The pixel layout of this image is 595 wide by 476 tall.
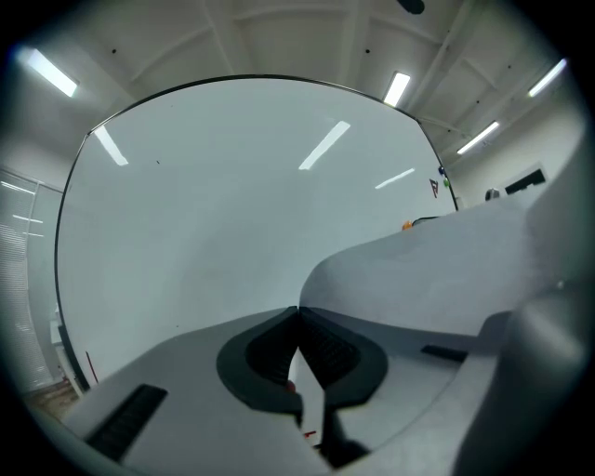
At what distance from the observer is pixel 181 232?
0.511 feet

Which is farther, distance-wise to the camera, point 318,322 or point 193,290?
point 193,290

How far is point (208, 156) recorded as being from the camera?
17.7cm

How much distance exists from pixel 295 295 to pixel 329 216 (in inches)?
4.71

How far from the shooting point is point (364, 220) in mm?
211

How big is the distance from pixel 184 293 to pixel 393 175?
41.6cm

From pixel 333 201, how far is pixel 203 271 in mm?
204

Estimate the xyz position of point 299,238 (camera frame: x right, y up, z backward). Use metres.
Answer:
(0.003, -0.001, -0.186)

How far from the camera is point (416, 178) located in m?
0.270

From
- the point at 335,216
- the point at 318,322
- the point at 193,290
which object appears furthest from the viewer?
the point at 335,216

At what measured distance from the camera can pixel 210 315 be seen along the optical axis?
0.148 metres

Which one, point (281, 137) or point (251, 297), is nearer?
point (251, 297)

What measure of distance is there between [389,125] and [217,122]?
430 millimetres

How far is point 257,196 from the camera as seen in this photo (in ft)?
0.601

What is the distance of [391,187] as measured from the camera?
0.237 m

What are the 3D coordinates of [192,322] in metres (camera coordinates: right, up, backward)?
(-0.136, -0.110, -0.141)

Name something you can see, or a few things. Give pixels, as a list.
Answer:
- sheet [447, 271]

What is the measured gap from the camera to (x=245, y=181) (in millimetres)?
183
